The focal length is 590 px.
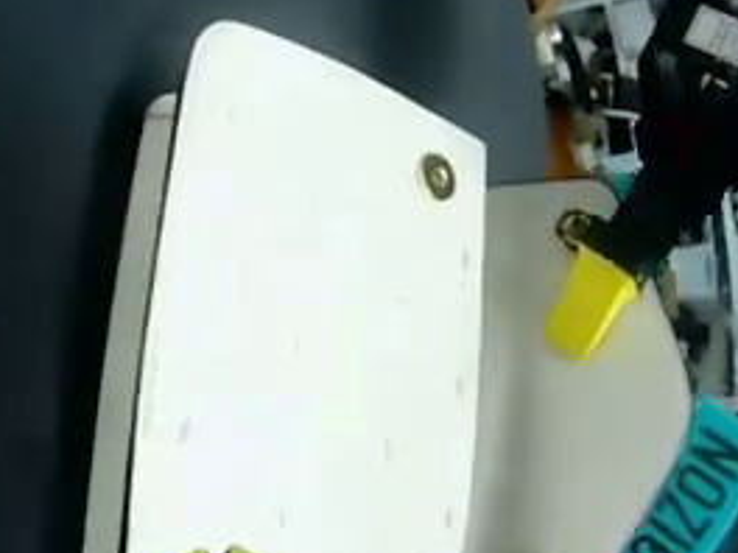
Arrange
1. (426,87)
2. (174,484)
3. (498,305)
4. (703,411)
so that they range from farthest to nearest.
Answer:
(703,411) > (426,87) > (498,305) > (174,484)

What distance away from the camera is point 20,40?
0.160 m

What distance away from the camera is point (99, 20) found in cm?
18.7

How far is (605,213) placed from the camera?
0.234m

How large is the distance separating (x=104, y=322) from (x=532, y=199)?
179mm

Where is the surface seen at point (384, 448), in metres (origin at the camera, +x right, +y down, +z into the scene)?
(0.006, 0.053, 0.179)

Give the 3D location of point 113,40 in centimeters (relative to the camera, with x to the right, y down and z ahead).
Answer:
(-8.9, -9.0, 19.2)

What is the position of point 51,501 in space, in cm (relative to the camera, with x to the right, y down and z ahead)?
(-9.6, 7.0, 15.5)

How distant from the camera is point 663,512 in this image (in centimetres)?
75.5

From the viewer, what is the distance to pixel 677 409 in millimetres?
204

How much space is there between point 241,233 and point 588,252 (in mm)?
132

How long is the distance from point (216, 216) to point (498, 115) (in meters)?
0.432

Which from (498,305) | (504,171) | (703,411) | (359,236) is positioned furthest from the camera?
(703,411)

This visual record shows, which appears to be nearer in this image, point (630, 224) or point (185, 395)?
point (185, 395)

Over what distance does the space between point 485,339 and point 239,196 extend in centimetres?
13.0

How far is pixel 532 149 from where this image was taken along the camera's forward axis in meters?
0.611

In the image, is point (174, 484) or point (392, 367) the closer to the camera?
point (174, 484)

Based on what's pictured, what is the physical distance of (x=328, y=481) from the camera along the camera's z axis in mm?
164

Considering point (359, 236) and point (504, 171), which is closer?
point (359, 236)

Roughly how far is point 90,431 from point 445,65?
374 millimetres

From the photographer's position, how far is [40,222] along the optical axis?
0.534 feet

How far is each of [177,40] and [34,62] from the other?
2.66 inches

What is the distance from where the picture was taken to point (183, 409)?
0.455 ft
